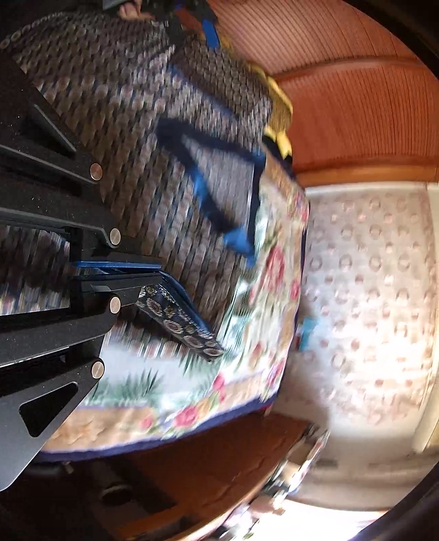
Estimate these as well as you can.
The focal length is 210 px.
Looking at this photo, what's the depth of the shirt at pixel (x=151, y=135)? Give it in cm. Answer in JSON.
{"result_cm": 22.2}
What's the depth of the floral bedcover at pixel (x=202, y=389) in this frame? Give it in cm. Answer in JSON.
{"result_cm": 31.0}
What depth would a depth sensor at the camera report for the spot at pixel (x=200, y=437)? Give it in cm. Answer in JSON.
{"result_cm": 110.6}
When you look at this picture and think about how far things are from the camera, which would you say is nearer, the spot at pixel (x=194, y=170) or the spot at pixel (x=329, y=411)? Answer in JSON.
{"result": "spot at pixel (x=194, y=170)"}
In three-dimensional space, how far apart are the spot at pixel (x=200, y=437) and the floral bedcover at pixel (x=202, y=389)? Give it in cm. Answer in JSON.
{"result_cm": 125.2}
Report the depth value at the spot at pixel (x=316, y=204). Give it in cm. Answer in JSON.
{"result_cm": 201.9}
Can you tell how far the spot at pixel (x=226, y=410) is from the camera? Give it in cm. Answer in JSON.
{"result_cm": 80.2}
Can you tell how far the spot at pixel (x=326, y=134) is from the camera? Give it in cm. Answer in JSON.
{"result_cm": 85.7}
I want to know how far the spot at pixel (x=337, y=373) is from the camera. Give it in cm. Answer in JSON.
{"result_cm": 142.8}
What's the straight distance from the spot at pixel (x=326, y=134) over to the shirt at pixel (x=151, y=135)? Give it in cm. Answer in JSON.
{"result_cm": 114.4}
